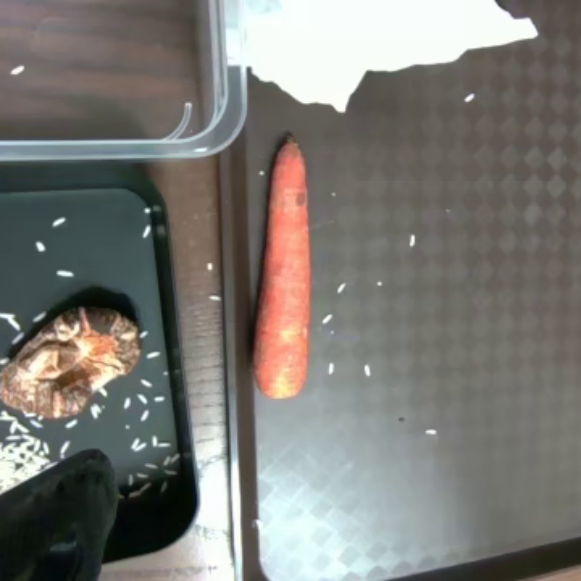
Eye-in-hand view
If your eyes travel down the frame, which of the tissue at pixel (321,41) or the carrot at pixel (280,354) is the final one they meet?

the carrot

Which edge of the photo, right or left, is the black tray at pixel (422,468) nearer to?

right

